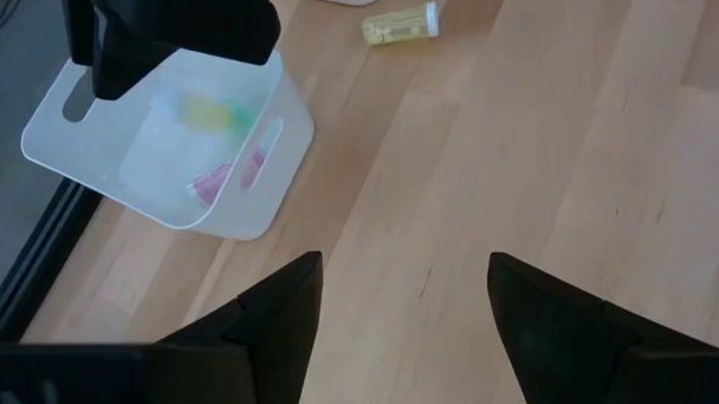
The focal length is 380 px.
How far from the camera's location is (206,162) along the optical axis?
0.35 metres

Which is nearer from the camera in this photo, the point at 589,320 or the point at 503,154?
the point at 589,320

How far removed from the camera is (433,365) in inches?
9.96

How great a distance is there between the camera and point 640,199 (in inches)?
9.91

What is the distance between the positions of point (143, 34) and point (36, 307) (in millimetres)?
338

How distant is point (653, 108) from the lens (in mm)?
268

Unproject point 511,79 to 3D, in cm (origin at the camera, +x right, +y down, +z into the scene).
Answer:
(12.1, -9.7, 30.2)

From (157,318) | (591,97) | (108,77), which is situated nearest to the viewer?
(108,77)

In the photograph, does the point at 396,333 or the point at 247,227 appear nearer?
the point at 396,333

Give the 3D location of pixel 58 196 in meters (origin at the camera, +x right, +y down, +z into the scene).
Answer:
(-0.282, -0.005, 0.363)

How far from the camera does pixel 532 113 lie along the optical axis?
0.29 m

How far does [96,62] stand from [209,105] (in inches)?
6.31

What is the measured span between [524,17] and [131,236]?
1.288 ft

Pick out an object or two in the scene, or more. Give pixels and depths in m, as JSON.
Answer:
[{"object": "pale greenish bottle", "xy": [401, 25], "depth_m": 0.329}]

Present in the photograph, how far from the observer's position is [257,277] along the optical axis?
1.004ft

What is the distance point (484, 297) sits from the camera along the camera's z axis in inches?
10.16

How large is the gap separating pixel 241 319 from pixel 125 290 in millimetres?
327

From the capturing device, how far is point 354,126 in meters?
0.33
